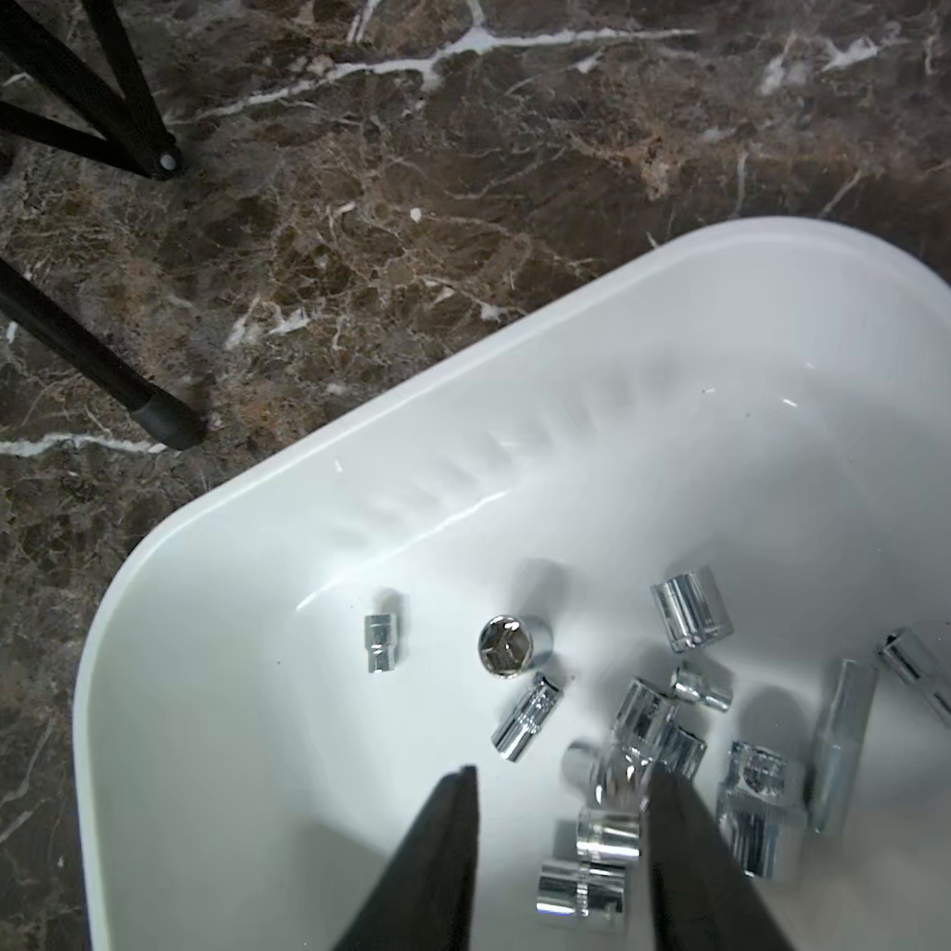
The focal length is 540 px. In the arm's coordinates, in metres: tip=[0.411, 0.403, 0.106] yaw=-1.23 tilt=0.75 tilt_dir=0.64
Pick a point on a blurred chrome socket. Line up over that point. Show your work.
Blurred chrome socket: pixel (613, 775)
Where the gripper would land: (625, 720)
Error right in the image ≈ -0.003 m
Error up in the image ≈ -0.016 m
Image right, in the arm's axes = (cos(yaw), sin(yaw)) = (cos(-1.23), sin(-1.23)) = (0.334, -0.942)
Image up, in the arm's axes = (-sin(yaw), cos(yaw)) = (0.942, 0.334)
Move = error right · image right + error up · image up = -0.003 · (0.334, -0.942) + (-0.016) · (0.942, 0.334) = (-0.016, -0.003) m
New position = tip + move = (0.411, 0.403) + (-0.016, -0.003) = (0.395, 0.400) m
Length of the move = √((-0.016)² + (-0.003)²) = 0.016 m
Lined up to begin with (within 0.02 m)? 0.016 < 0.02, so yes
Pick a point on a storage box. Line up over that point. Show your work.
Storage box: pixel (624, 427)
Where the gripper would land: (625, 720)
Error right in the image ≈ 0.003 m
Error up in the image ≈ 0.089 m
Image right, in the arm's axes = (cos(yaw), sin(yaw)) = (cos(-1.23), sin(-1.23)) = (0.334, -0.942)
Image up, in the arm's axes = (-sin(yaw), cos(yaw)) = (0.942, 0.334)
Move = error right · image right + error up · image up = 0.003 · (0.334, -0.942) + 0.089 · (0.942, 0.334) = (0.085, 0.027) m
New position = tip + move = (0.411, 0.403) + (0.085, 0.027) = (0.496, 0.430) m
Length of the move = √(0.085² + 0.027²) = 0.089 m
Lined up to begin with (within 0.02 m)? 0.089 ≥ 0.02, so no
